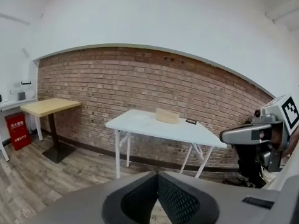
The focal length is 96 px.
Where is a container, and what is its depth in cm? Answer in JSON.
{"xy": [167, 116], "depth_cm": 79.5}
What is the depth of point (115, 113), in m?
1.134
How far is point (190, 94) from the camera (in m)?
1.055
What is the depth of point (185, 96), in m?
1.062
